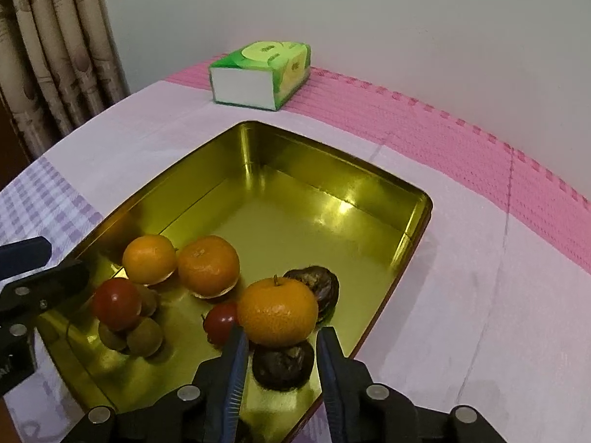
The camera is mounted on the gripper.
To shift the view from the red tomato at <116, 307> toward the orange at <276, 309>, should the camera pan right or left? right
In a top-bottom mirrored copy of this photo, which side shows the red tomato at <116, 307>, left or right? left
